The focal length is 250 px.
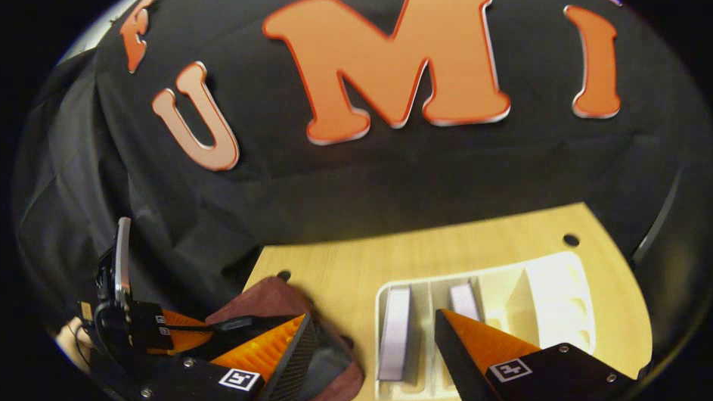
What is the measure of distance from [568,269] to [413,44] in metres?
0.470

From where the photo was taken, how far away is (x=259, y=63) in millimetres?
335

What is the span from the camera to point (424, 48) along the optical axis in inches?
11.40

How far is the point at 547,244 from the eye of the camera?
0.506m

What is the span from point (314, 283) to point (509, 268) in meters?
0.529

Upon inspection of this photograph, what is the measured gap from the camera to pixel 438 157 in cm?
45.9

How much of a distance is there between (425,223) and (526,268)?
1.175 ft

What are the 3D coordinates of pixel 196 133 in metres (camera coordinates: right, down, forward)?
(-0.385, -0.185, 0.468)

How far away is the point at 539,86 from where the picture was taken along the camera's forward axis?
0.289 metres

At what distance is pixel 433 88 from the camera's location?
34.3cm

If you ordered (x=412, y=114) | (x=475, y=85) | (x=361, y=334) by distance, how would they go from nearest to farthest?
1. (x=475, y=85)
2. (x=412, y=114)
3. (x=361, y=334)

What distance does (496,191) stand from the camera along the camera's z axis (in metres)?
0.520

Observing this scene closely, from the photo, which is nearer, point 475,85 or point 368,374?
point 475,85

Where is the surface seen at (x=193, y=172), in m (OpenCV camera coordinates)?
(-0.449, -0.093, 0.556)

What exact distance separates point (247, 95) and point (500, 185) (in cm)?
58.9

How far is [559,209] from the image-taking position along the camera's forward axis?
577 millimetres

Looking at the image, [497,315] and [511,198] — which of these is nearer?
[497,315]

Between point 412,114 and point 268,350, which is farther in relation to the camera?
point 412,114

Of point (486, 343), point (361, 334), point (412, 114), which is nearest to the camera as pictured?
point (486, 343)

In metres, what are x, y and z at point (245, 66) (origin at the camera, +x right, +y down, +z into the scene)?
(-0.200, -0.272, 0.338)

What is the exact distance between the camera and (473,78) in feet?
1.026

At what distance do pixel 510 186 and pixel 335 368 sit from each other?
0.597 meters

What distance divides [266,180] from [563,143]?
0.699 metres
